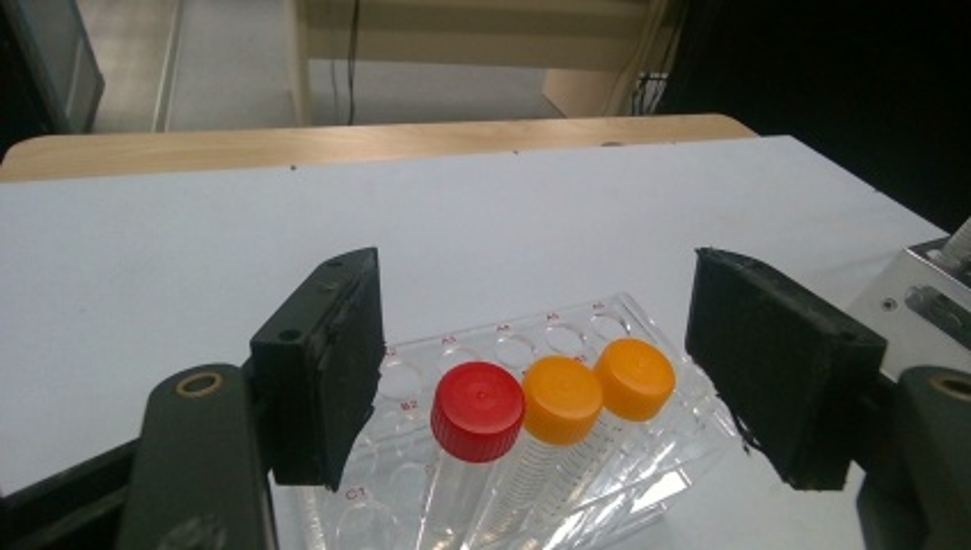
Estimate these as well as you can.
Would the gripper, opening to 4.2 cm, be too small for the red cap seen at (477,409)? Reply YES or NO. NO
Where the red cap seen at (477,409) currently is, that's where the orange cap seen at (562,386) should go; what's the move in the camera's left/right, up/down and forward/back directions? Roughly is fine. Left: 2 cm, then down: 0 cm, then back: 2 cm
